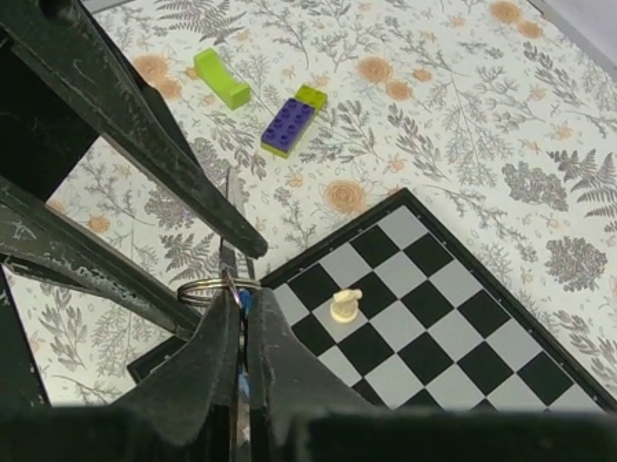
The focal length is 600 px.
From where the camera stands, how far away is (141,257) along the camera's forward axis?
56.1cm

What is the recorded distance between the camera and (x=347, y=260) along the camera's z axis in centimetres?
55.7

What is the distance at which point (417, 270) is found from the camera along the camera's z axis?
55.8cm

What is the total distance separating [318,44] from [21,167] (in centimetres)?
59.2

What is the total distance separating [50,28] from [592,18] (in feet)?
2.53

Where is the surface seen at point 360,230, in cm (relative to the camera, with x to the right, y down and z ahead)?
(4.7, -0.1, 57.5)

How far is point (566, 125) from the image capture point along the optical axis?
68.5 centimetres

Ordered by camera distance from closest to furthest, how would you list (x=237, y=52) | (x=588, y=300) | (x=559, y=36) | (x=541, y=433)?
(x=541, y=433)
(x=588, y=300)
(x=237, y=52)
(x=559, y=36)

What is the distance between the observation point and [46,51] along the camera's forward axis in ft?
0.44

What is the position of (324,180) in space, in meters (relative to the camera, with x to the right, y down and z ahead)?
(0.015, -0.052, 0.622)

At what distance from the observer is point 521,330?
538 millimetres

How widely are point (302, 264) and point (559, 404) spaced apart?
0.24 metres

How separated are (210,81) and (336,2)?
0.694 ft

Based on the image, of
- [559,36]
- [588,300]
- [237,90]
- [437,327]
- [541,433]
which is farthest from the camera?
[559,36]

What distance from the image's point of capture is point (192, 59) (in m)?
0.69

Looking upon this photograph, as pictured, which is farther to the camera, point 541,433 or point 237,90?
point 237,90

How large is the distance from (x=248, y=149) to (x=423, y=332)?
0.857 ft

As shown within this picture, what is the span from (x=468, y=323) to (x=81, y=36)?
18.18 inches

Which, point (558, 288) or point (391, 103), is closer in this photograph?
point (558, 288)

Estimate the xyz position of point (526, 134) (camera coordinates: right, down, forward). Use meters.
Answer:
(0.236, -0.106, 0.674)

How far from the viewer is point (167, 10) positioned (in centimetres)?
73.0

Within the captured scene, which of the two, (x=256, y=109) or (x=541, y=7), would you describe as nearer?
(x=256, y=109)

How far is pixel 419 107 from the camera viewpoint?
68.2cm
